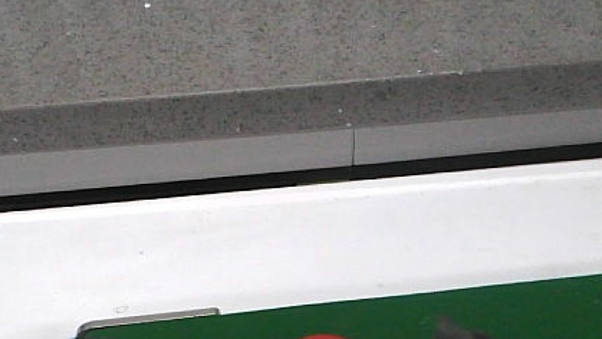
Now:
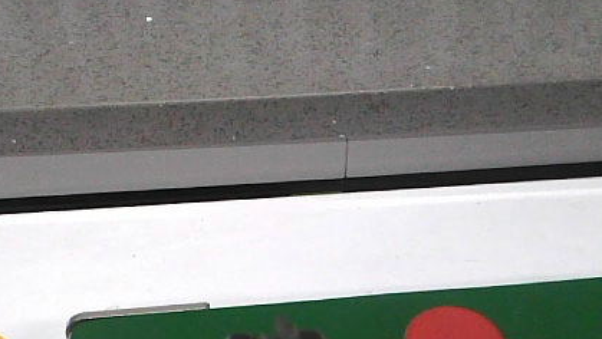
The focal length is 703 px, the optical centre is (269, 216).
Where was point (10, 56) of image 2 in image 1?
[7, 50]
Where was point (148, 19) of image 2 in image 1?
[147, 5]
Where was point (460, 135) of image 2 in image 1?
[470, 120]
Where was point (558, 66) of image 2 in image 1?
[570, 46]
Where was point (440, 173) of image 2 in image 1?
[449, 157]
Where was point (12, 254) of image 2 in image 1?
[18, 254]
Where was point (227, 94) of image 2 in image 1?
[230, 85]
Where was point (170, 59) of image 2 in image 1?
[170, 49]
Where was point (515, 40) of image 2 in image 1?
[525, 19]
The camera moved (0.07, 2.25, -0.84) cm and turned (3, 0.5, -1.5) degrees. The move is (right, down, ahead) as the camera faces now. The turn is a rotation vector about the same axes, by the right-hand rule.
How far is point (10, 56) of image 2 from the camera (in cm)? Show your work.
In image 1: (7, 50)
Lens distortion: small
Corrected for the turn = (7, 50) rotated by (-3, -0.5, 1.5) degrees = (7, 81)
Parallax in y = 81 - 56 = 25 px
Pixels from centre = 81 - 216 = -135 px
Depth = (focal length * move down - pixels from centre * move ahead) / parallax = (703 * 2.25 - (-135) * (-0.84)) / 25 = (1581.75 - 113.4) / 25 = 1468.35 / 25 = 58.7 cm
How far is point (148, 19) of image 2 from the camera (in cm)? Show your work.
In image 1: (147, 5)
Lens distortion: small
Corrected for the turn = (147, 5) rotated by (-3, -0.5, 1.5) degrees = (147, 41)
Parallax in y = 41 - 19 = 22 px
Pixels from centre = 41 - 216 = -175 px
Depth = (focal length * move down - pixels from centre * move ahead) / parallax = (703 * 2.25 - (-175) * (-0.84)) / 22 = (1581.75 - 147) / 22 = 1434.75 / 22 = 65.2 cm
